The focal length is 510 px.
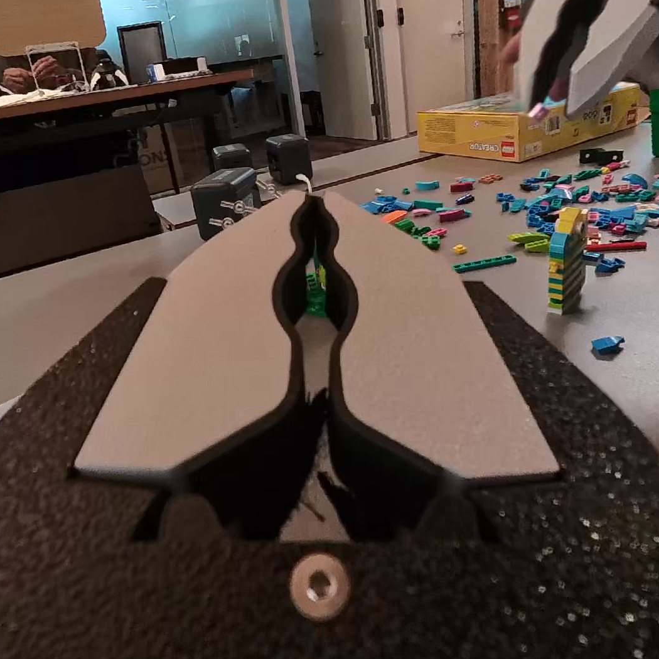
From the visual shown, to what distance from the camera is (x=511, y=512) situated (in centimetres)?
6.6

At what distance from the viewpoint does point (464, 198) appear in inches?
20.00

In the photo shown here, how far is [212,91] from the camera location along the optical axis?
5.596ft

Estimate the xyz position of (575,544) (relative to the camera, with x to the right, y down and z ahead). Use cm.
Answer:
(2.7, 2.3, 6.3)

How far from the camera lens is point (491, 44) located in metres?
3.40

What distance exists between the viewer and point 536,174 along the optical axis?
1.864 feet

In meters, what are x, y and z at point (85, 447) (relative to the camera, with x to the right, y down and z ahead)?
(-0.032, 0.014, 0.069)

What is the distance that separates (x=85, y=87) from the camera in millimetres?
1513

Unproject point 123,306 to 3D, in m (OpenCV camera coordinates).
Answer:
(-0.037, -0.005, 0.088)

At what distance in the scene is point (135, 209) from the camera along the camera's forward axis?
0.62m

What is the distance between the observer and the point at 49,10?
133.1cm

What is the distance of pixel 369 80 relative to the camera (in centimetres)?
455.4
